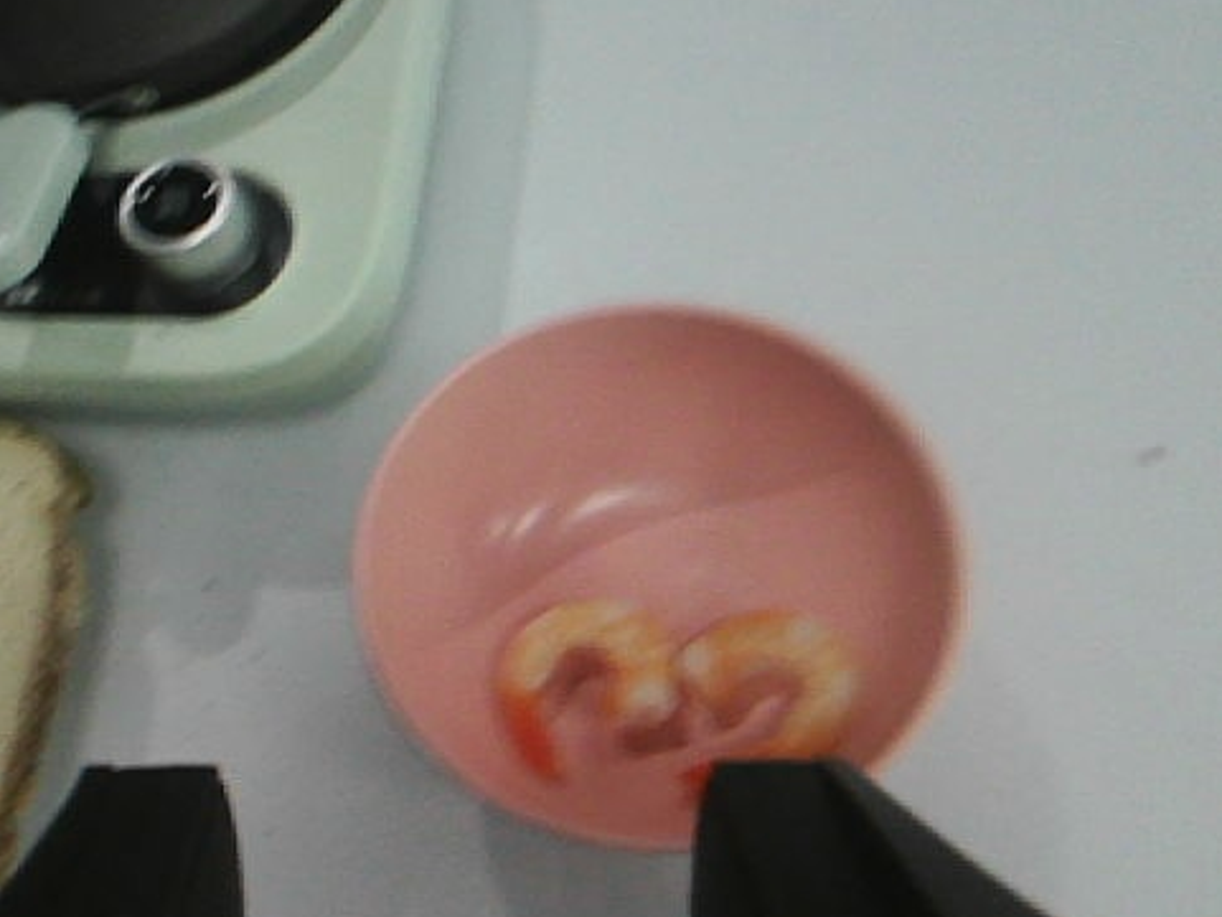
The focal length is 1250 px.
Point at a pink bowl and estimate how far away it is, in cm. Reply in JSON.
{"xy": [684, 461], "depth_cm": 33.0}
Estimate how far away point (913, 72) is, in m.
0.385
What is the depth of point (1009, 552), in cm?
31.9
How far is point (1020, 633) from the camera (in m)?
0.311
